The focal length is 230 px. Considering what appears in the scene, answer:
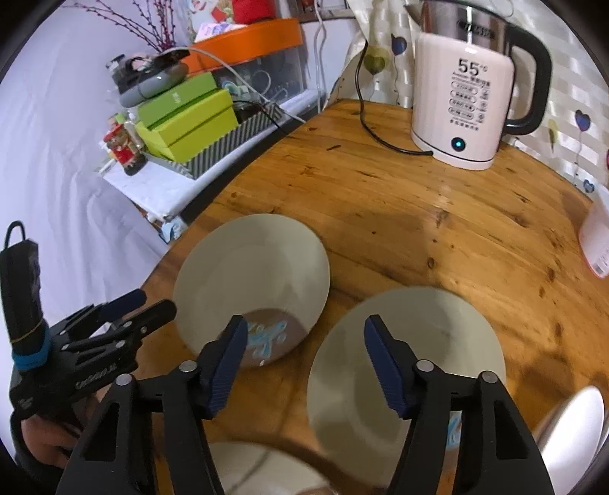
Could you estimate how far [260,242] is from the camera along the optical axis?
223mm

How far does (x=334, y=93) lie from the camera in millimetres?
386

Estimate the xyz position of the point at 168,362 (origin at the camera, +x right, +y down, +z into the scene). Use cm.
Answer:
(-13.3, 10.2, 18.7)

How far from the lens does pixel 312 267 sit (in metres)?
0.19

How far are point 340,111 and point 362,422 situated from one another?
18.77 inches

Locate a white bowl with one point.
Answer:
[571,430]

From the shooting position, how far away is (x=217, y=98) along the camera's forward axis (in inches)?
12.71

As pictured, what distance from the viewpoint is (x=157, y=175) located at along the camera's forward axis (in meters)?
0.40

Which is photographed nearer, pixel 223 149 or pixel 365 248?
pixel 365 248

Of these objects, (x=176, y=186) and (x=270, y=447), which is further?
(x=176, y=186)

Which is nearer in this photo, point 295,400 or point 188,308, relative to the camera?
point 295,400

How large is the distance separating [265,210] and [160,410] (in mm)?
235

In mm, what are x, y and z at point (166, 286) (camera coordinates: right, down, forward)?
(-160, 31, 238)

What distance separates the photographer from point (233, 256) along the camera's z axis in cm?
22.4

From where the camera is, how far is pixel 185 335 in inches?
7.03

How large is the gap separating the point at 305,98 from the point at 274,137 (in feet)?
0.49

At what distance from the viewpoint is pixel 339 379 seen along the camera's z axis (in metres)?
0.15

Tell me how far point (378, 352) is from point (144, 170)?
24.01 inches
